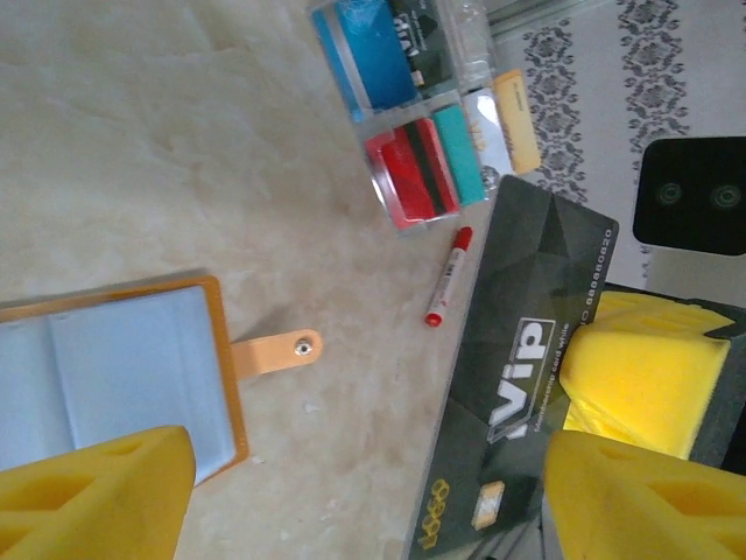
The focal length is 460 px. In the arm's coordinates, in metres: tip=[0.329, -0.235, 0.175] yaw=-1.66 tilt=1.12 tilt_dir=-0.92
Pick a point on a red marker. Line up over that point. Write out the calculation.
Red marker: at (441, 298)
Where the gripper would land: (42, 413)
Offset right in the picture ≈ 0.339 m
Offset up in the picture ≈ 0.094 m
Picture right, in the arm's axes = (cos(yaw), sin(yaw)) = (cos(-1.66), sin(-1.66)) = (-0.089, -0.996)
Picture up, in the arm's axes = (-sin(yaw), cos(yaw)) = (0.996, -0.089)
Move = offset right * picture right + offset up * picture up = 0.339 * (-0.089, -0.996) + 0.094 * (0.996, -0.089) = (0.063, -0.346) m
Goal = tip + move = (0.329, -0.235) + (0.063, -0.346) = (0.392, -0.581) m
Length of the move = sqrt(0.063^2 + (-0.346)^2) = 0.352 m
Lined up before the move (within 0.02 m)? 0.352 >= 0.02, so no
